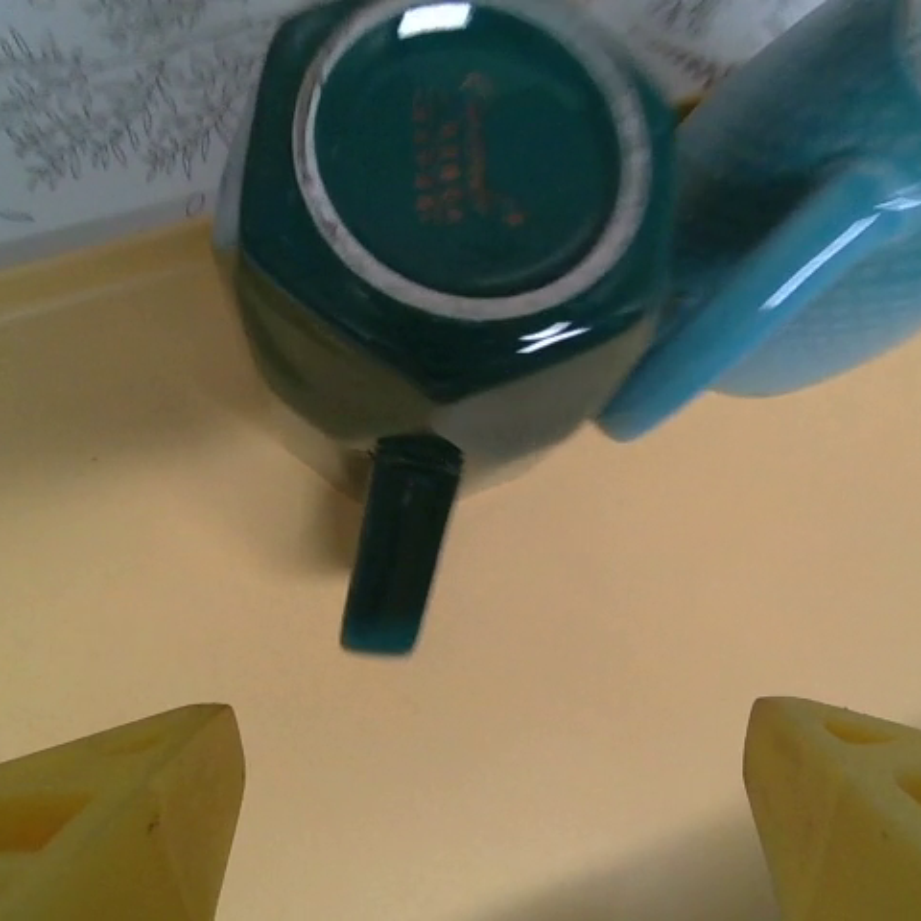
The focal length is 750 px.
Query: How far is the green mug at [446, 250] from the end of the gripper fingers, in m? Just the number.
Result: 0.062
Query: What is the separation between the fingertips and the tray at [71, 519], in m? Just the number.
Result: 0.143
